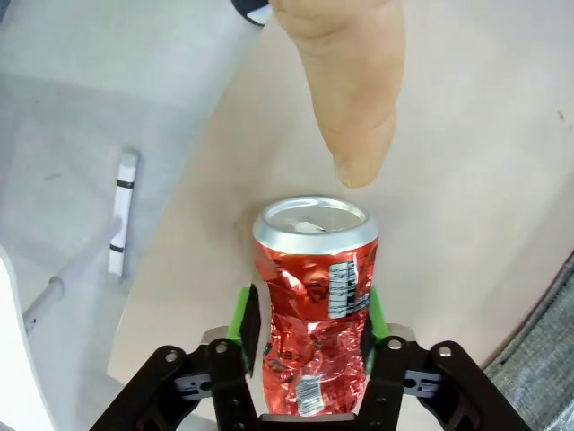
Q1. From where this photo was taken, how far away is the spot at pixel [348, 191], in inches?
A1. 6.2 in

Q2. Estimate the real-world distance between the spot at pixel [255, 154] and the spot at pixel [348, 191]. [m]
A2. 0.048 m

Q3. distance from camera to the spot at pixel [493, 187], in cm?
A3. 16.2 cm

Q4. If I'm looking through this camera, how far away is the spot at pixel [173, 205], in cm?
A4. 15.3 cm

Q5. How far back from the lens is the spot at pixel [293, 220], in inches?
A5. 5.3 in

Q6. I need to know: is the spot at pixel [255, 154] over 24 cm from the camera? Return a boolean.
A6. false

